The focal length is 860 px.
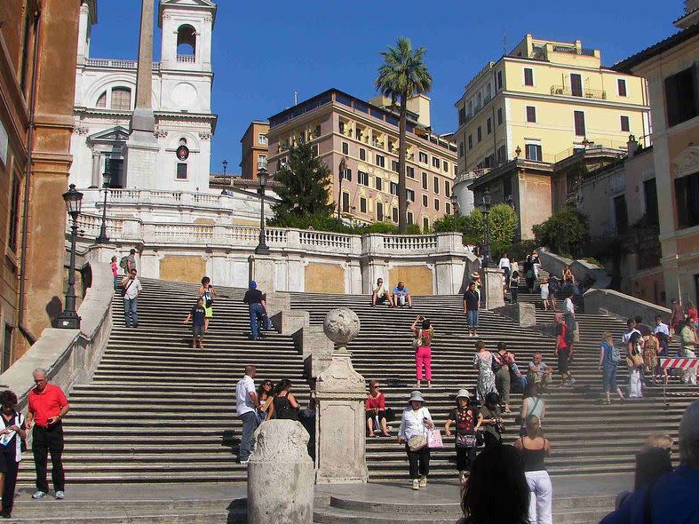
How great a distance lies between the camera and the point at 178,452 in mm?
14760

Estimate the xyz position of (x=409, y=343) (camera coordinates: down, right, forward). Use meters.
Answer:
(2.18, 1.60, 23.15)

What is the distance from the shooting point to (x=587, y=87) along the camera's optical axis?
228 ft

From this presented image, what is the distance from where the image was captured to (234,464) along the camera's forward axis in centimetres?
1452

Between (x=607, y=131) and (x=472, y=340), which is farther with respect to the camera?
(x=607, y=131)

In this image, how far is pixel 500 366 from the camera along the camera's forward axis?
1878 cm

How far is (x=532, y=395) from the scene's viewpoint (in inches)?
683

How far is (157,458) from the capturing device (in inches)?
567

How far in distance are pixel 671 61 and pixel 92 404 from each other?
89.3 feet

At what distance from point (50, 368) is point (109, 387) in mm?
2190

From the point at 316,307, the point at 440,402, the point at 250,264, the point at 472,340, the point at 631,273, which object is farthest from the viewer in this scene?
the point at 631,273

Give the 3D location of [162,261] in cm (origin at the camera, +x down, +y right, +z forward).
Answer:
(-2, -820, 3799)

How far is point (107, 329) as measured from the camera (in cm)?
2096

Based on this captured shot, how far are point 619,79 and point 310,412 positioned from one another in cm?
6159

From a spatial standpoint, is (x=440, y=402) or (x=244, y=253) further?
(x=244, y=253)

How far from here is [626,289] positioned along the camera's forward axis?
41.1 m

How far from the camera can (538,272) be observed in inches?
1470

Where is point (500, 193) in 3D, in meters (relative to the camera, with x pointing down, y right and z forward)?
(-4.60, 10.10, 57.33)

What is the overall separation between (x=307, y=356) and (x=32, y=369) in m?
6.60

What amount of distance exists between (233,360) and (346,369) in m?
7.18

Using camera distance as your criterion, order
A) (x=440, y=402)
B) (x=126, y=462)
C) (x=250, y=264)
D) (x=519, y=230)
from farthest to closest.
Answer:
(x=519, y=230)
(x=250, y=264)
(x=440, y=402)
(x=126, y=462)

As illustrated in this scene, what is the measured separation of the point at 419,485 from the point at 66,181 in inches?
546

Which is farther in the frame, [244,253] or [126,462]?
[244,253]
